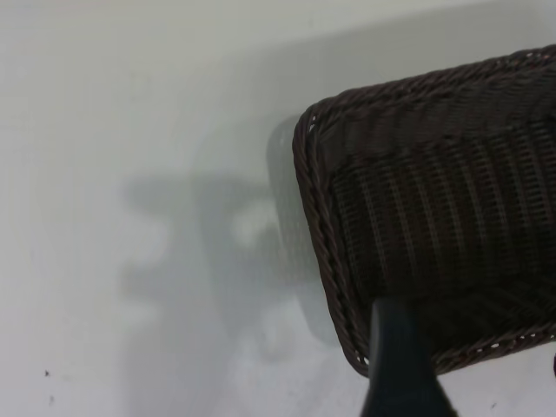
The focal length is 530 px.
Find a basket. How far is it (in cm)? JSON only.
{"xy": [435, 199], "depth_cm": 44.9}
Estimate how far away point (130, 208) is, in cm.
43.6
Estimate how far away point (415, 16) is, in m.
0.467
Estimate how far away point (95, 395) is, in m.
0.431
